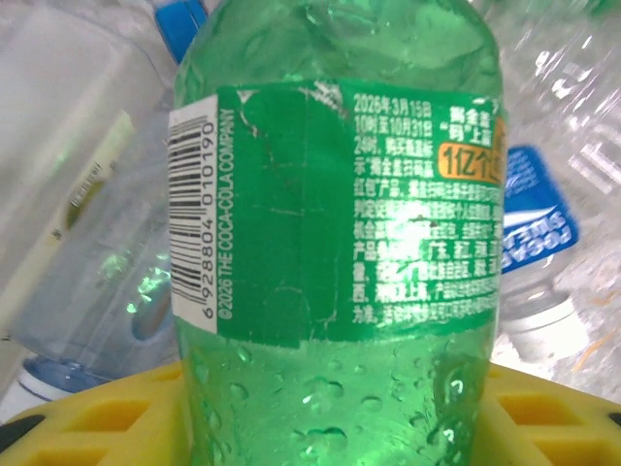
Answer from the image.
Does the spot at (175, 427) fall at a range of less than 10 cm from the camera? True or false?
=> True.
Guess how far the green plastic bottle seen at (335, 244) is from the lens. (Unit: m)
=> Close to 0.055 m.
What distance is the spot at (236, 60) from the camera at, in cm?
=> Depth: 6.0 cm.
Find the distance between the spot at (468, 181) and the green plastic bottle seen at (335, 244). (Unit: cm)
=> Somewhere around 2.3 cm.
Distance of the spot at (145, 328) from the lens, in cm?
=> That's 14.8 cm.
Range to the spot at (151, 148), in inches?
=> Roughly 6.1 in from the viewpoint.
